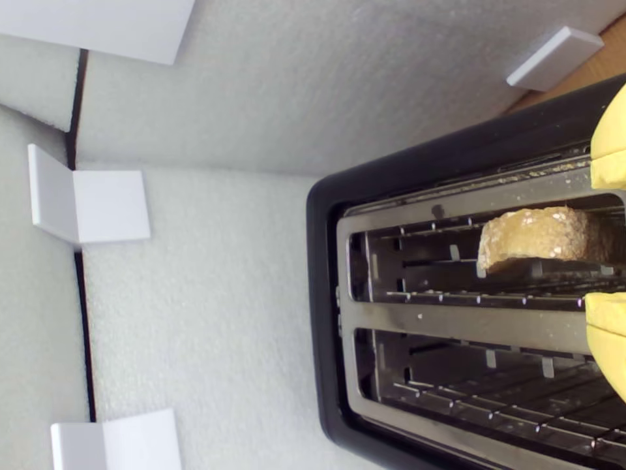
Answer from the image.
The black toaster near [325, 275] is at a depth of 40.8 centimetres.
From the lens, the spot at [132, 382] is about 41.3 centimetres away.
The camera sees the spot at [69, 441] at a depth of 34.9 centimetres.
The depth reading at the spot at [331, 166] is 60.8 centimetres.
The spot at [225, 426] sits 42.1 centimetres from the camera.
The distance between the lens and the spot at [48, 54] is 38.7 centimetres.
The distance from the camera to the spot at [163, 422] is 40.2 centimetres.
